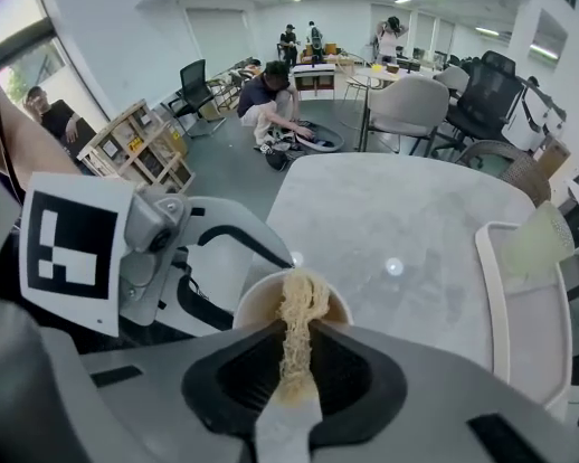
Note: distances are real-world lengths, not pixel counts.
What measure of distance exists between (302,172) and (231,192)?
1212 millimetres

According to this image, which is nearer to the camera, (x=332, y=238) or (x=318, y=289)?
(x=318, y=289)

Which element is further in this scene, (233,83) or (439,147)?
(233,83)

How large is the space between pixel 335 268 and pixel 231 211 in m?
0.14

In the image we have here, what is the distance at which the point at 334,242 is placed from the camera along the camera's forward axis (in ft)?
0.73

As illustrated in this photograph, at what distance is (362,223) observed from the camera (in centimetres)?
23.1

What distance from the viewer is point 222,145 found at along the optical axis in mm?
1831

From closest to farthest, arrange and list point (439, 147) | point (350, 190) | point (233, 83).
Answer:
1. point (350, 190)
2. point (439, 147)
3. point (233, 83)

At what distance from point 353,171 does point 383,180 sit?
0.185ft

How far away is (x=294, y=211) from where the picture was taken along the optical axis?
0.856 feet

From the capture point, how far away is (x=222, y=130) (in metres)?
2.08

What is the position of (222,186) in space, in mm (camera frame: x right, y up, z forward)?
(-596, 405, 1448)

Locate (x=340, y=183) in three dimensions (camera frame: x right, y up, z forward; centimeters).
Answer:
(8.6, 8.2, 27.6)

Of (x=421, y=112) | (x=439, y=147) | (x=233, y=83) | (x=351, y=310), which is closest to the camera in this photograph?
(x=351, y=310)

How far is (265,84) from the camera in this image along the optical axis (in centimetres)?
124.5

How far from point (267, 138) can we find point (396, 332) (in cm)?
177.8

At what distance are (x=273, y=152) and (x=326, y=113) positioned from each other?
3.378 feet

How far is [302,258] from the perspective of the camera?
0.723 feet

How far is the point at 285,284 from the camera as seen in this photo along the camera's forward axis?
4.47 inches

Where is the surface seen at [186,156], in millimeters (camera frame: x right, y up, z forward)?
(-1323, 962, 1897)

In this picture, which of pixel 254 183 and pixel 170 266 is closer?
pixel 170 266

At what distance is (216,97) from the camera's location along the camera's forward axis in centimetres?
247.7

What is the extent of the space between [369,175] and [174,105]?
2.84 m
